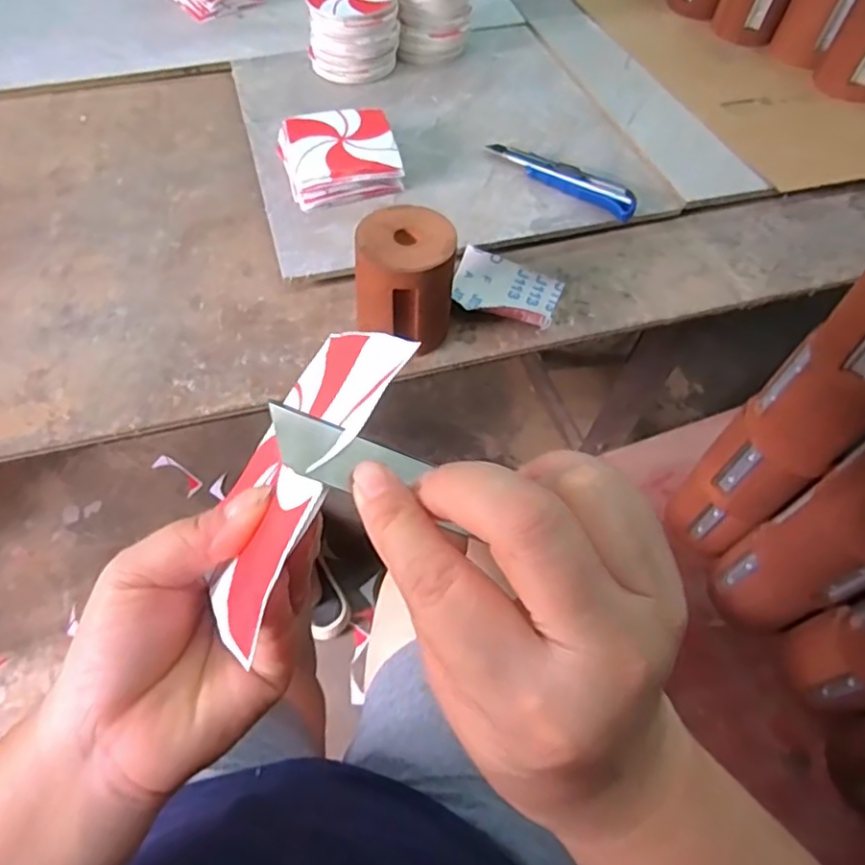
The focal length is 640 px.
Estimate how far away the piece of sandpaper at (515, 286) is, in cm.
57.2
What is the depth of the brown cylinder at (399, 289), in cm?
52.2
